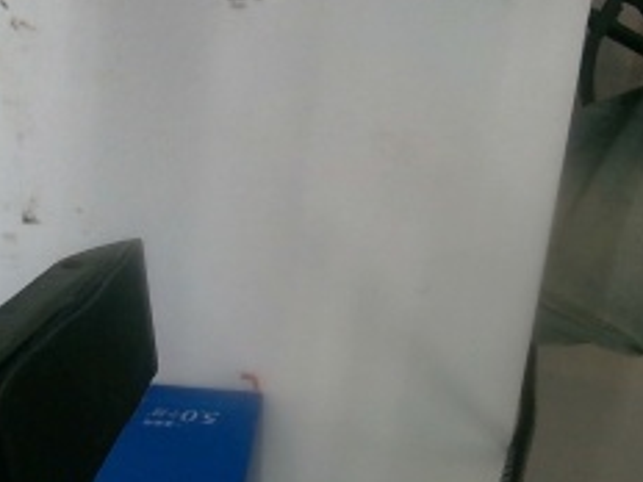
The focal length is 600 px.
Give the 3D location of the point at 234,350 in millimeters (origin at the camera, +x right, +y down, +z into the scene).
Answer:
(-45, 57, 318)

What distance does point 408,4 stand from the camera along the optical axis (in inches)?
10.63

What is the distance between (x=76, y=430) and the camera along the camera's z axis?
7.7cm

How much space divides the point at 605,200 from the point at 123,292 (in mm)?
400

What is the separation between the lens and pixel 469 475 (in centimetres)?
33.8

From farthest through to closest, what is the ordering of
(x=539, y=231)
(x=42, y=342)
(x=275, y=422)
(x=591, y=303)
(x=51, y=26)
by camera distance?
(x=591, y=303)
(x=275, y=422)
(x=539, y=231)
(x=51, y=26)
(x=42, y=342)

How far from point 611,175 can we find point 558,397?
2.516 ft

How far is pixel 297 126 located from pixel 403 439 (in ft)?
0.59

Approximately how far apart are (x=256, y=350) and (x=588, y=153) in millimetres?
283

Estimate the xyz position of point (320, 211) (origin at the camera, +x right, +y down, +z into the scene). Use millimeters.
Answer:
(0, -14, 297)

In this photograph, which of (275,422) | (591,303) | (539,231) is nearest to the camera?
(539,231)

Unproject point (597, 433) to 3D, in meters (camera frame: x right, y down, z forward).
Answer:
(0.513, 0.358, 1.094)

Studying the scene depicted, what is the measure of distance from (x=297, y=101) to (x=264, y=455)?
192 mm

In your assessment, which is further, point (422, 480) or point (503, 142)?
point (422, 480)

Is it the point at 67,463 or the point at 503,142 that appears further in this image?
the point at 503,142

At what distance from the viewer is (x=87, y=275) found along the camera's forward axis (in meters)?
0.08

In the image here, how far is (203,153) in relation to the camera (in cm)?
29.0

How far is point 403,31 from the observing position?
10.77 inches

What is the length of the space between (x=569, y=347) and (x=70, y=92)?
3.205 feet

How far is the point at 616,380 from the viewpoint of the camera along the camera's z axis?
3.484 ft

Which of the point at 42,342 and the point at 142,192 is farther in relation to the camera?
the point at 142,192

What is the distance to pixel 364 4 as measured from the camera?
0.888 feet

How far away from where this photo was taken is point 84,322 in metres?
0.08
